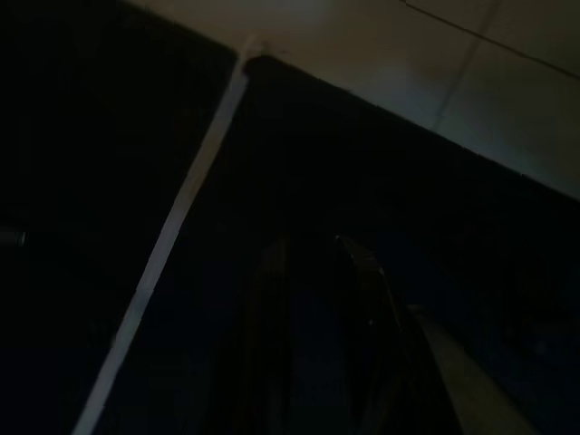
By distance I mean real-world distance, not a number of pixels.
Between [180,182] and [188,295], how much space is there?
21.8cm

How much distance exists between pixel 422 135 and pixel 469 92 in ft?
0.354

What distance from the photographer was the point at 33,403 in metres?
0.728

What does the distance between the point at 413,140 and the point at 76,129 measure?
65.0 centimetres

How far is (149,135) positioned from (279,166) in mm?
262

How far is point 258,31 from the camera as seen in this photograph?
664 mm

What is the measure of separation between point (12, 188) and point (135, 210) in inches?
10.70

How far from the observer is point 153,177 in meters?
0.698

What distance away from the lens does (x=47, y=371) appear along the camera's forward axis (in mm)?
726

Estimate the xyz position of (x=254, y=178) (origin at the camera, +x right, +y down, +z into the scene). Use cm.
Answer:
(-6.7, -7.8, 67.6)

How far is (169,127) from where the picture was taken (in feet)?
2.269

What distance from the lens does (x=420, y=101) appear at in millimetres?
637

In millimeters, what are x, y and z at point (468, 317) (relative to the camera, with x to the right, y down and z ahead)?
(316, 173, 636)

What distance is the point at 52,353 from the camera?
2.378 feet

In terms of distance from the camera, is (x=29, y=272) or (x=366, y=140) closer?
(x=366, y=140)

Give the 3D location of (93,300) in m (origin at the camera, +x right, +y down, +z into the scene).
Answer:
(-0.391, 0.160, 0.716)

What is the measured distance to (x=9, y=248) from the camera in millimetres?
732

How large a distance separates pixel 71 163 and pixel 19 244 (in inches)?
7.80

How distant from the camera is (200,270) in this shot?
69.2 cm
